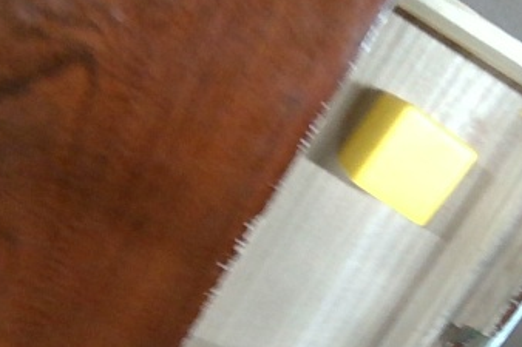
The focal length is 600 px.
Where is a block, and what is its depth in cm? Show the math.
Pixel: (403, 156)
Opposite edges: (356, 123), (452, 193)
Size in the image = √((452 - 356)² + (193 - 123)²) = 119 px
True size ≈ 6.6 cm
Distance from the camera = focal length · true size / size in the image = 600 · 6.6 / 119 = 33.3 cm
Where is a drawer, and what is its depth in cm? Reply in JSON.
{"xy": [303, 303], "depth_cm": 39.2}
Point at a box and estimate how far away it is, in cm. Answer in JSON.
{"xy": [10, 116], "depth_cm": 25.4}
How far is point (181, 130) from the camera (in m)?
0.259
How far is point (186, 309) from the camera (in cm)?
28.7
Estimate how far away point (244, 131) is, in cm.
26.1
